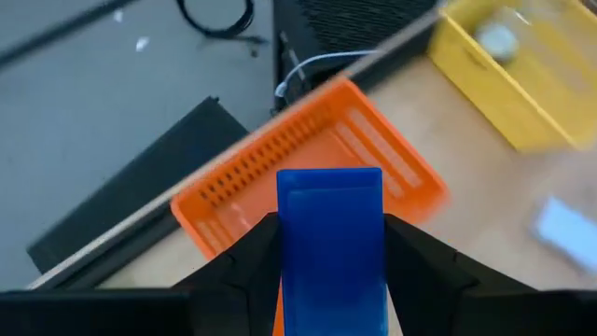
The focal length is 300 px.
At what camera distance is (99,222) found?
566 millimetres

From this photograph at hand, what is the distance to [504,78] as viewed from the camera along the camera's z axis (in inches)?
9.42

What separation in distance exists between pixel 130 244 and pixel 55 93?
128.8 centimetres

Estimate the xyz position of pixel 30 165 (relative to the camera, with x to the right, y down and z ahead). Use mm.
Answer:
(-975, -19, 1077)

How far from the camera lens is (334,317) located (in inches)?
3.81

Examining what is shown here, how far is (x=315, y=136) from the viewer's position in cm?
25.6

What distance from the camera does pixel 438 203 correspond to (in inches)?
7.88

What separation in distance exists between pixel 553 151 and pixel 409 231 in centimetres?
27.9

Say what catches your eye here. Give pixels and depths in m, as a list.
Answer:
- blue block [331,245]: 0.096 m

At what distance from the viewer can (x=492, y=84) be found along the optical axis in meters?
0.253

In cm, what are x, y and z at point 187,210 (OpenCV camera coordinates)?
(-7.3, 2.5, 19.4)

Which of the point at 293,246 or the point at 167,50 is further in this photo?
the point at 167,50

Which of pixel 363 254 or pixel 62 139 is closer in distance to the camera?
pixel 363 254

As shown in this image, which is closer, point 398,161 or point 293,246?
point 293,246

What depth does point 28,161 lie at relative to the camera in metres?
1.082

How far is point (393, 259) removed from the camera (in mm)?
90

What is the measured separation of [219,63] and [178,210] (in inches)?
45.70

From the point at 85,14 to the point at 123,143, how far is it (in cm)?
60.7
